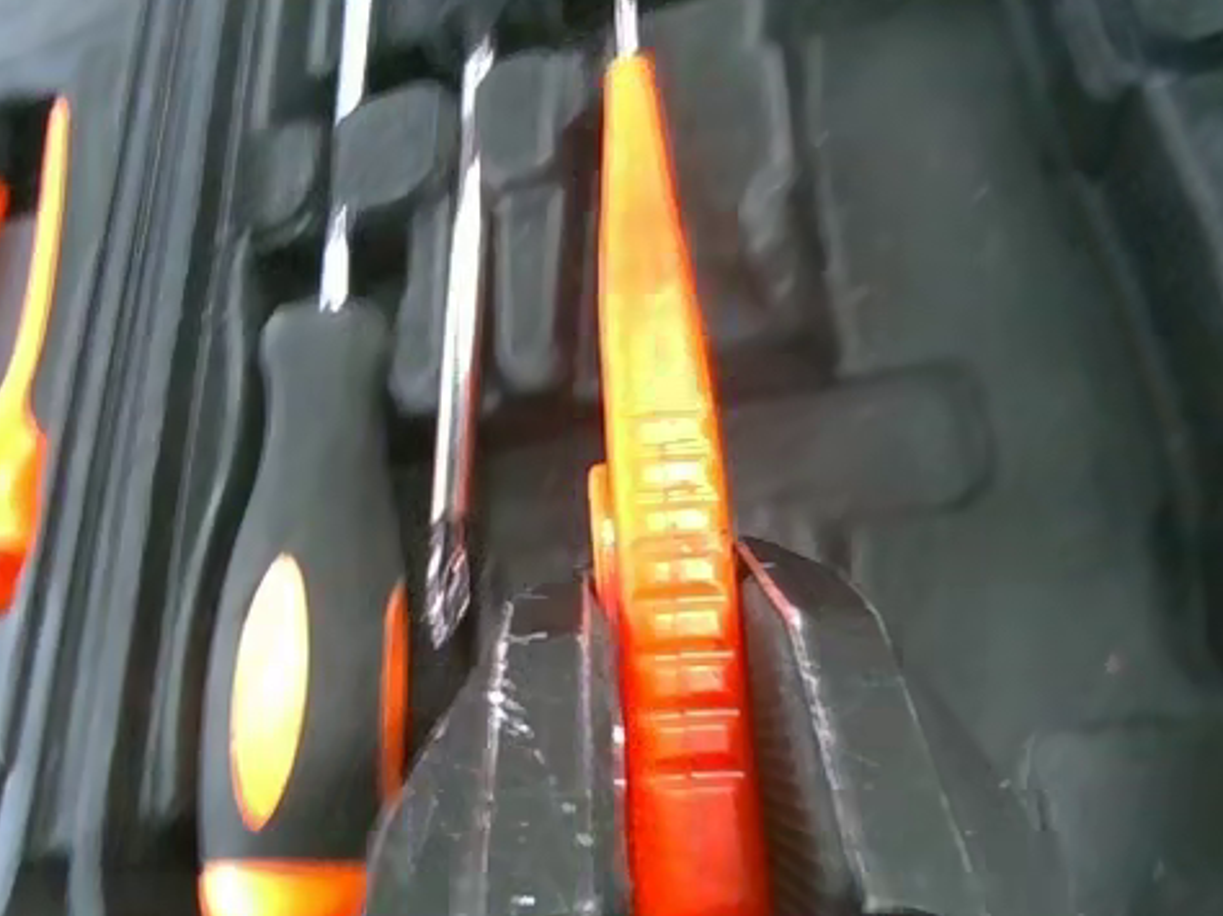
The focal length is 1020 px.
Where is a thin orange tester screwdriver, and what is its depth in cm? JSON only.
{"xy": [661, 517], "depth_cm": 9.1}
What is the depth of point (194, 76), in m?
0.160
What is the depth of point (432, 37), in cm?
15.6
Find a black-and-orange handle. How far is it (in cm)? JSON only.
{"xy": [305, 685], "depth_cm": 11.9}
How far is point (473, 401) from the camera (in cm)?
13.3
